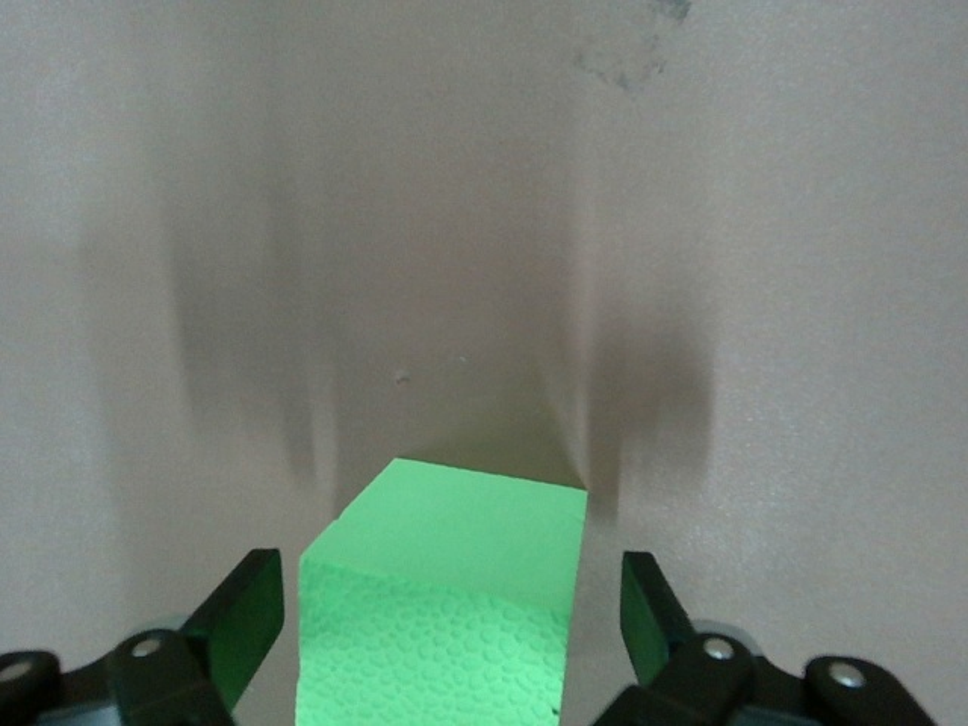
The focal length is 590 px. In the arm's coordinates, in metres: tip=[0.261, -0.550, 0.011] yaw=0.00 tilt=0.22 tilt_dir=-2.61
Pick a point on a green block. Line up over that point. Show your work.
Green block: at (439, 586)
Where the gripper would land: (451, 591)
Gap right in the picture ≈ 0.009 m (measured in the arm's xy plane; from this camera angle, the point appears left of the landing spot)
Gap up in the picture ≈ 0.027 m
Picture right, in the arm's axes = (cos(yaw), sin(yaw)) = (cos(0.00), sin(0.00)) = (1.000, 0.000)
Picture up, in the arm's axes = (-sin(yaw), cos(yaw)) = (0.000, 1.000)
Move = gap right × picture right + gap up × picture up = 0.009 × (1.000, 0.000) + 0.027 × (0.000, 1.000) = (0.009, 0.027) m
Target = tip + move = (0.261, -0.550) + (0.009, 0.027) = (0.270, -0.523) m
Length of the move = √(0.009² + 0.027²) = 0.028 m
Lined up already (within 0.02 m)? 0.028 ≥ 0.02, so no
